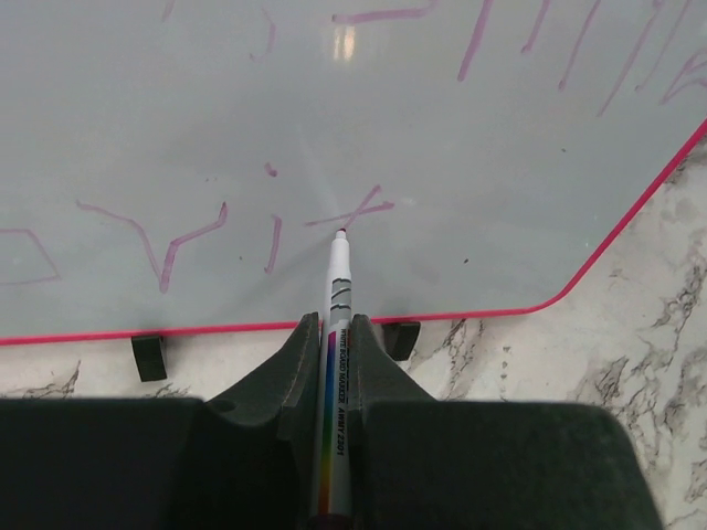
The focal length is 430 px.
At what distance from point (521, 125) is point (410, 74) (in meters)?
0.05

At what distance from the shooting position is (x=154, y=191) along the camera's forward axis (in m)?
0.16

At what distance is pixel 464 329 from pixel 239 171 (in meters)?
0.19

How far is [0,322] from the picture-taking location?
0.646 feet

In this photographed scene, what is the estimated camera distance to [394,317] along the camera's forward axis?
0.26m

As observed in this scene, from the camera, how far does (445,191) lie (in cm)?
18.7

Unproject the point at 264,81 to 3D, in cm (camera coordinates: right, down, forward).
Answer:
(-2.9, -6.0, 13.6)

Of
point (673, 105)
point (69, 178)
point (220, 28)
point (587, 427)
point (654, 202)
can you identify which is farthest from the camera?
point (654, 202)

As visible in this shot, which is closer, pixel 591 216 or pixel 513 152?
pixel 513 152

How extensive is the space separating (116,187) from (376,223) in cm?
10.3

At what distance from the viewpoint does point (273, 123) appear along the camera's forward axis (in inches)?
5.82

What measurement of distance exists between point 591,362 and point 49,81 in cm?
34.3

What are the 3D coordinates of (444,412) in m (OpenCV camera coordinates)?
(0.007, 0.012, 0.035)

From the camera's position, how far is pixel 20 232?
0.16m

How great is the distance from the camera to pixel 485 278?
24.5cm

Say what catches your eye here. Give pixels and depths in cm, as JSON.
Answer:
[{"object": "white board marker", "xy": [338, 287], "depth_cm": 15.8}]

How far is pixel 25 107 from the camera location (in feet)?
0.42

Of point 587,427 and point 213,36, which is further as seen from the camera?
point 213,36
